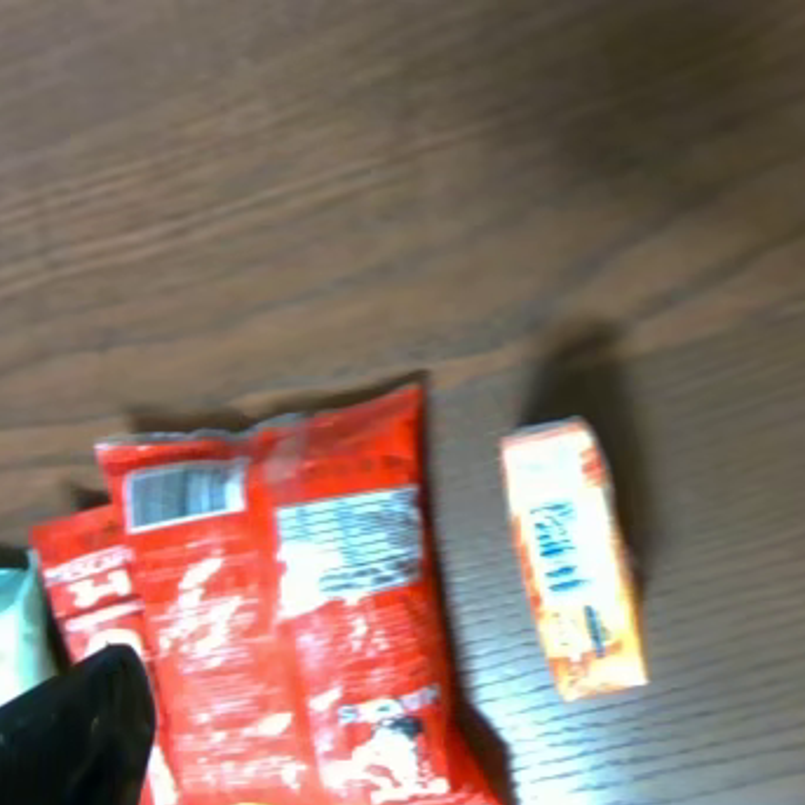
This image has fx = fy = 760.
Which edge of the photo, left or right, is the barcode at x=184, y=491 nearer to? left
Is a leftward sweep from the image centre the one that risks meeting the barcode? yes
